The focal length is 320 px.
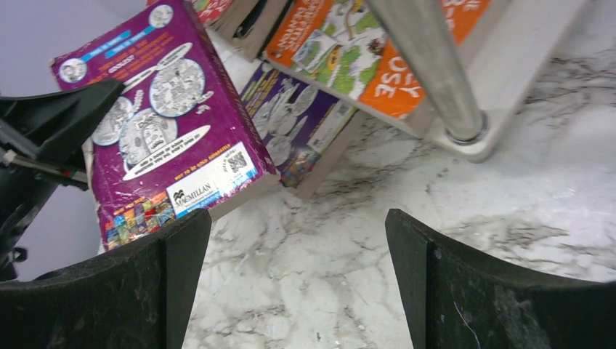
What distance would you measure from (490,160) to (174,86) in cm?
27.9

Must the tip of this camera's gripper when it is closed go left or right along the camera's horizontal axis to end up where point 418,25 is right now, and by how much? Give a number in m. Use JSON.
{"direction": "right", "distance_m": 0.051}

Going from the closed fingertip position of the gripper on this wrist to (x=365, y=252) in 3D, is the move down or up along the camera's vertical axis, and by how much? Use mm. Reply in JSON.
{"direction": "down", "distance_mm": 61}

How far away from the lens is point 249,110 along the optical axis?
0.454 meters

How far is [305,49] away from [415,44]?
0.200 metres

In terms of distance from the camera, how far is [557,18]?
0.218 m

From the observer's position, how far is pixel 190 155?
0.234 meters

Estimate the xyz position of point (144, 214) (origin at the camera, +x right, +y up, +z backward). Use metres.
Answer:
(-0.121, -0.027, -0.228)

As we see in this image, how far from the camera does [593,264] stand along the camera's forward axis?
227mm

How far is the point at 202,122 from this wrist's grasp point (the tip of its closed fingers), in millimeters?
131

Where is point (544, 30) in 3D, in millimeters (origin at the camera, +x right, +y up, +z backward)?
(166, 104, -221)

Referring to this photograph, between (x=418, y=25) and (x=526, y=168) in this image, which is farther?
(x=526, y=168)

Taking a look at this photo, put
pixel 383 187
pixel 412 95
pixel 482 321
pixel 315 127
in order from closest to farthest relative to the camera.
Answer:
pixel 482 321
pixel 412 95
pixel 383 187
pixel 315 127

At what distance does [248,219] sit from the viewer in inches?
17.38

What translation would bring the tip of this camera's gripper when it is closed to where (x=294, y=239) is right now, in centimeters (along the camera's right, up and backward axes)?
(-1.3, -5.9, -23.8)

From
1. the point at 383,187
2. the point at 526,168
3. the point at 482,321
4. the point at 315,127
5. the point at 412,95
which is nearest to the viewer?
the point at 482,321

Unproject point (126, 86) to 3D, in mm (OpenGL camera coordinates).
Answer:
(-155, 76, -263)

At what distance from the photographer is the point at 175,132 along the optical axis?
0.242 metres

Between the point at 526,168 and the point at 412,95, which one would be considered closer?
the point at 412,95

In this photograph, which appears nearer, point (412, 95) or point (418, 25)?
point (418, 25)

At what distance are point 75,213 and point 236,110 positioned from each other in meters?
0.659

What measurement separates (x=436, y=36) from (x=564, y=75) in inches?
8.09

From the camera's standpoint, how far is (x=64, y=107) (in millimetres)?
255

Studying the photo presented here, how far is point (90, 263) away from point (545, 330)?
104mm

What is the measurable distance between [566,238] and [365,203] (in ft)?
0.571

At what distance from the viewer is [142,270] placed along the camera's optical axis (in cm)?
8.8

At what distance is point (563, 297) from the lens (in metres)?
0.047
